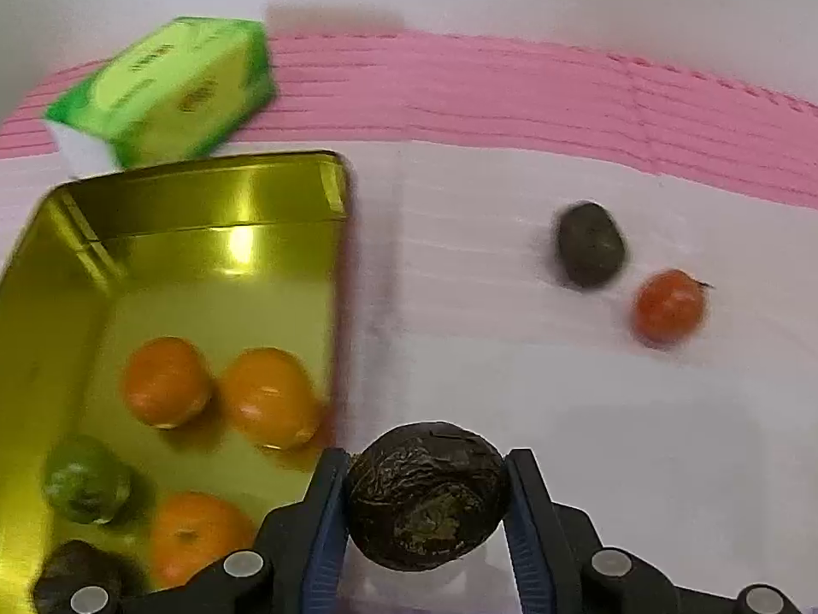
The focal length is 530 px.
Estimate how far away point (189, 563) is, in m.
0.150
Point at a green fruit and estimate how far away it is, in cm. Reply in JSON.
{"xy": [87, 482], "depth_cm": 16.5}
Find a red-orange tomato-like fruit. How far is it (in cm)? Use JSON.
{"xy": [667, 313], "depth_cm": 21.8}
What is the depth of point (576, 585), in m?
0.072
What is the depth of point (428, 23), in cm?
37.7
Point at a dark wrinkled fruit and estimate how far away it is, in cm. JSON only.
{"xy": [429, 487], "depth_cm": 10.0}
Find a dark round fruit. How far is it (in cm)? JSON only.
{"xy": [591, 247], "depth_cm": 23.1}
